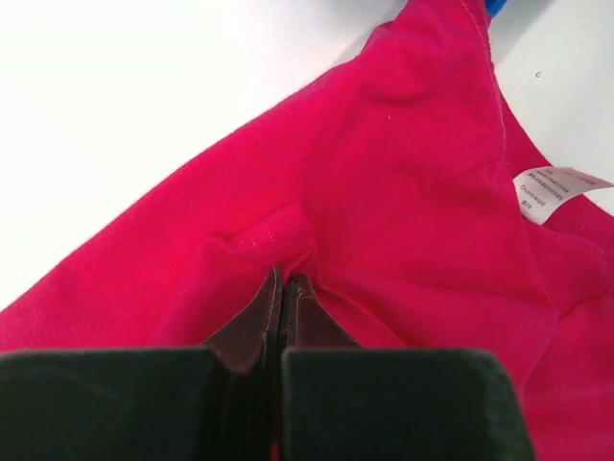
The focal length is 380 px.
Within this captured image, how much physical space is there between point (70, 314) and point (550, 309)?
0.195 metres

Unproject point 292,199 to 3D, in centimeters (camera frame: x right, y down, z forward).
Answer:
(-0.7, -1.4, 15.1)

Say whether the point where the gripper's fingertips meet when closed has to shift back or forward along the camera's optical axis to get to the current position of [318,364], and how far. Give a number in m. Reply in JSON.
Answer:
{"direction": "back", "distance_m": 0.116}

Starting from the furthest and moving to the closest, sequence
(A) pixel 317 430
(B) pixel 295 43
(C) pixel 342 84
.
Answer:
(B) pixel 295 43 > (C) pixel 342 84 > (A) pixel 317 430

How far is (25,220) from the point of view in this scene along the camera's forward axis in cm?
15.3

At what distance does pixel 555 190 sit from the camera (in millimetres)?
165

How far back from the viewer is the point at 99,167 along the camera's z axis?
0.159m

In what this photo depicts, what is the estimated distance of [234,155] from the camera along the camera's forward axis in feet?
0.475

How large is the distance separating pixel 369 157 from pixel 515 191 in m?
0.068

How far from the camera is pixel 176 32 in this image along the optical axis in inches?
6.61

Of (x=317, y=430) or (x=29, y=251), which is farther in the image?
(x=29, y=251)

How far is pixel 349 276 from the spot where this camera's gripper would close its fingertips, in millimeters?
23

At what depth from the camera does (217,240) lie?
0.145 meters

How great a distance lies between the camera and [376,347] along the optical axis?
0.508 ft

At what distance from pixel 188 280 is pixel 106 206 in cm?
5.1

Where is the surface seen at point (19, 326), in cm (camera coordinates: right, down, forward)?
(-10.9, 3.4, 14.0)

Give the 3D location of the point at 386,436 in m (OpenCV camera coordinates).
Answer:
(0.006, 0.016, 0.030)

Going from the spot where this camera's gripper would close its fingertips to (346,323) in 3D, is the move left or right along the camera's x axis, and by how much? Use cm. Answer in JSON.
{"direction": "right", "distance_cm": 2.1}

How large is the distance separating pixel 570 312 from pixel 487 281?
42 mm

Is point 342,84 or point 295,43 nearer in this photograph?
point 342,84

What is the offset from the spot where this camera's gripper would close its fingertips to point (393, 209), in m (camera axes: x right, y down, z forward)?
(0.042, -0.030, 0.012)

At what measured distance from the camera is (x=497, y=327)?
150 mm

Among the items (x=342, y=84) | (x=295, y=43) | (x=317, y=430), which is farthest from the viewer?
(x=295, y=43)

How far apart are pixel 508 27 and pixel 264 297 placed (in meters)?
0.183

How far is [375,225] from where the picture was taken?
0.525ft

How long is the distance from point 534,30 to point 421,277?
14.1 cm

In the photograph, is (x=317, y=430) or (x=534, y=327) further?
(x=534, y=327)
